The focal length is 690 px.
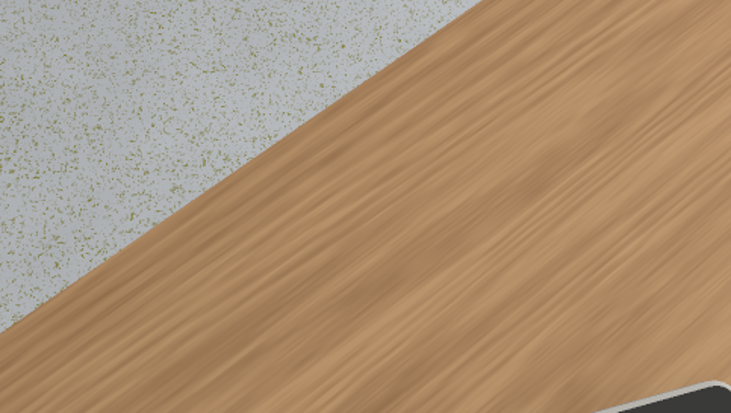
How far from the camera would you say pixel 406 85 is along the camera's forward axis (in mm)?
290

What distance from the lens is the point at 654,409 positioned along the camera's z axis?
23.7 cm

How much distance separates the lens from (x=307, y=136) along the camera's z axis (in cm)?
28.5

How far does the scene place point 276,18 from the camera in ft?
0.990

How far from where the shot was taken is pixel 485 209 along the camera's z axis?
0.892 feet

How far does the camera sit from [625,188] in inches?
10.71

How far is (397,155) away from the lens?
28.1cm

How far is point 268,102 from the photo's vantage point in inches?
11.43

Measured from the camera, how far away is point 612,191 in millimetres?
272
